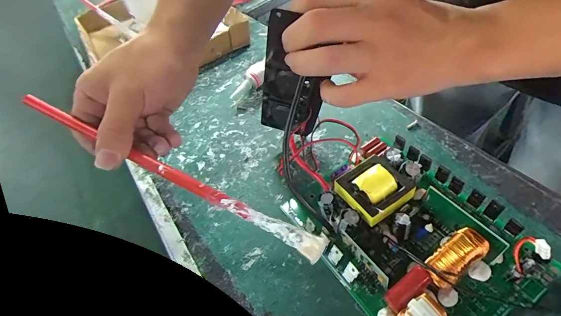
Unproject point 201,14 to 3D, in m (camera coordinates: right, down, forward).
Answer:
(-0.070, -0.127, 0.267)

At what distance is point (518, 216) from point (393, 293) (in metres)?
0.130

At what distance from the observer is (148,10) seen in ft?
1.914

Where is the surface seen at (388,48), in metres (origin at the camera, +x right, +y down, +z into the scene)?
(0.068, -0.069, 0.190)

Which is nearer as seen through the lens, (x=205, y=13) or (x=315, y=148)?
(x=205, y=13)

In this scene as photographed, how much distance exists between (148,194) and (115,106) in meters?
0.124

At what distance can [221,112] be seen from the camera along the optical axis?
391 millimetres

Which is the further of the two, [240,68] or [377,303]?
[240,68]

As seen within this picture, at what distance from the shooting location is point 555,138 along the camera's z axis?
343 millimetres

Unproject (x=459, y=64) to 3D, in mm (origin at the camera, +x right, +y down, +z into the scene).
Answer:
(118, -62, 200)

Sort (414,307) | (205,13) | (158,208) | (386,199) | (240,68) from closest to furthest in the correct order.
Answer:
1. (414,307)
2. (386,199)
3. (205,13)
4. (158,208)
5. (240,68)

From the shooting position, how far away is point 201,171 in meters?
0.331

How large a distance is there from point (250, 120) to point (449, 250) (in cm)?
25.1

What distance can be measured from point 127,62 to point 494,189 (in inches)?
12.61

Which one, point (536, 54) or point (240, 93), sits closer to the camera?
point (536, 54)

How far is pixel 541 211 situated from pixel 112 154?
338 mm

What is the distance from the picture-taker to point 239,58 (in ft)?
1.538

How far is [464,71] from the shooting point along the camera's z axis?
0.201m

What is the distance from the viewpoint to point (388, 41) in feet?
0.621

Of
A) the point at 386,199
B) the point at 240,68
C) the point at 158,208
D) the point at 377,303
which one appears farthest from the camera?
the point at 240,68

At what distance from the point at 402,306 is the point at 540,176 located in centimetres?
29.2

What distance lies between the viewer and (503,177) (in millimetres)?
265

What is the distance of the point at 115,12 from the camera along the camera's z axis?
668mm
